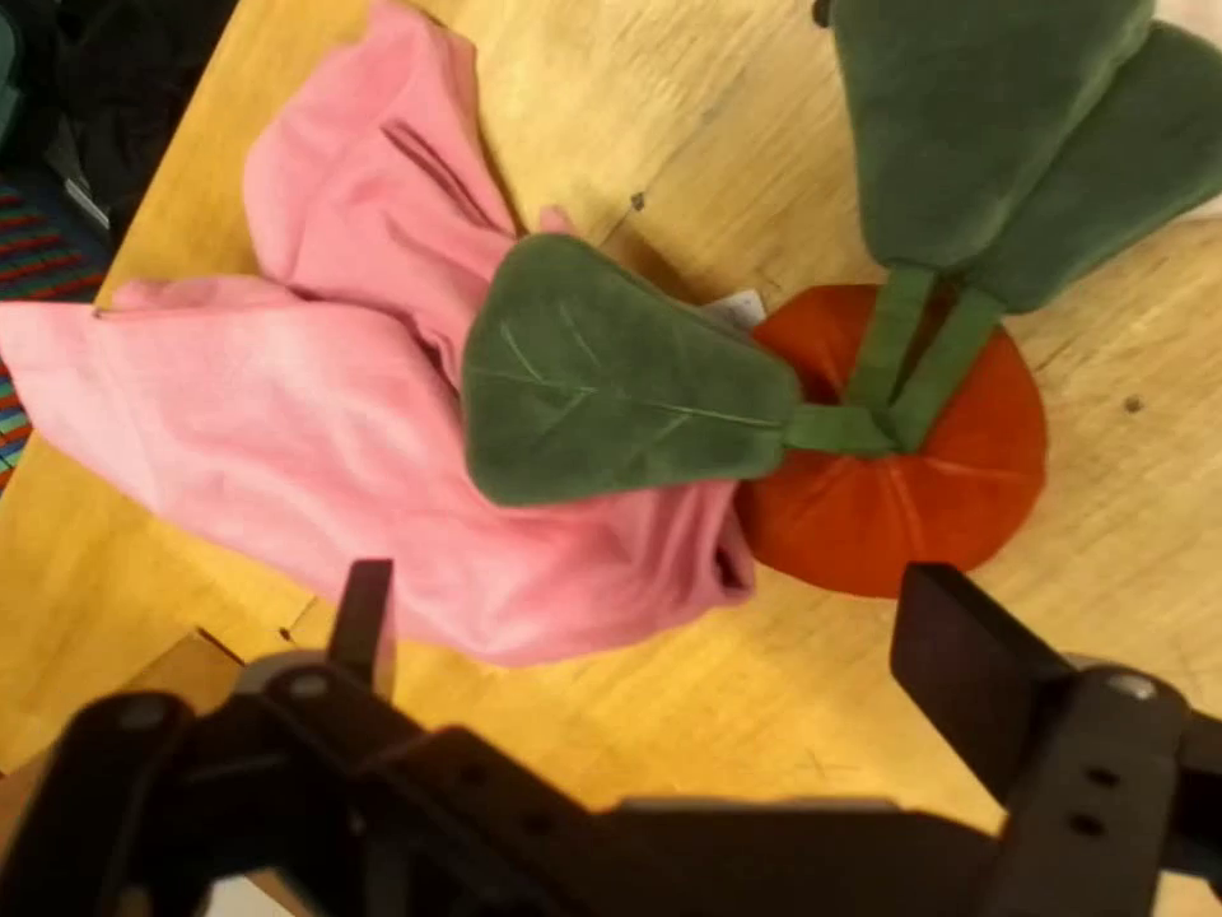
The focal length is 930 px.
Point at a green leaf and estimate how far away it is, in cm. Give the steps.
Position in the image: (624, 399)
Edge pixels: (463, 377), (752, 347)
Span in the image = sqrt((752 - 463)^2 + (377 - 347)^2) = 291 px
True span: about 6.7 cm
Depth = focal length * true span / span in the image = 930 * 6.7 / 291 = 21.4 cm
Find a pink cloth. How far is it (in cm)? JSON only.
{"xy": [250, 396], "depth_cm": 25.7}
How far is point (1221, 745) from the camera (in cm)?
11.2
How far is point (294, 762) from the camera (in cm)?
10.7
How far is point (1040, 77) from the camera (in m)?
0.197
